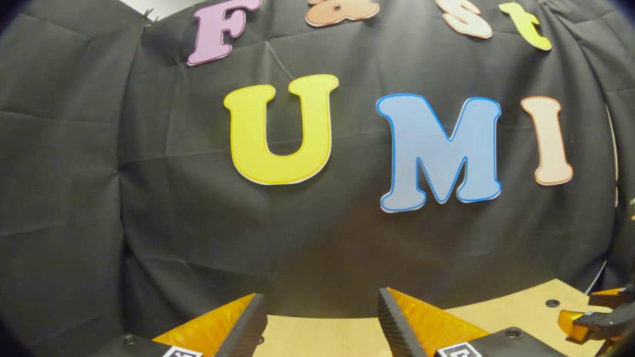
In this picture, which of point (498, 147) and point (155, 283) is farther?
point (155, 283)

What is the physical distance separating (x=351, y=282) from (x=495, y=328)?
47.7 centimetres

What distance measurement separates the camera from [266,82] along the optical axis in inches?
26.05

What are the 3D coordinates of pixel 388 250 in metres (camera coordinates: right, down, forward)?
(0.186, 0.214, 0.601)

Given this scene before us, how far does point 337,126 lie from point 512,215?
0.601m

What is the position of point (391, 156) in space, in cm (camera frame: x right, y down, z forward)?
(18.8, -6.4, 60.9)

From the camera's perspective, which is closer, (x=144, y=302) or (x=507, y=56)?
(x=507, y=56)

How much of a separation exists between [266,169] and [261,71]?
34.2 centimetres

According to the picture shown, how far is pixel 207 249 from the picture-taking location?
2.200 ft

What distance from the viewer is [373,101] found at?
0.616 meters

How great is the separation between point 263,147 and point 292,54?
0.338m

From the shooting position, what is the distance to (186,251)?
0.681m

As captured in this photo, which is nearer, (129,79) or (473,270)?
(473,270)

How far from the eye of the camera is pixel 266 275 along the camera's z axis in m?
0.646

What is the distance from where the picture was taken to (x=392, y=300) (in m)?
0.122

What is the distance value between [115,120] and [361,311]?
1.170 meters

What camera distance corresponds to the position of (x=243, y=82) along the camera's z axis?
0.689 m

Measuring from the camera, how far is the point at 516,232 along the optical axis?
56.1cm

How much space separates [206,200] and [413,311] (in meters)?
0.681

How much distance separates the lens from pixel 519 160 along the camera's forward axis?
21.49 inches

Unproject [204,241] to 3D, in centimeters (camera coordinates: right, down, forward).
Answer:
(-34.4, 21.5, 67.3)
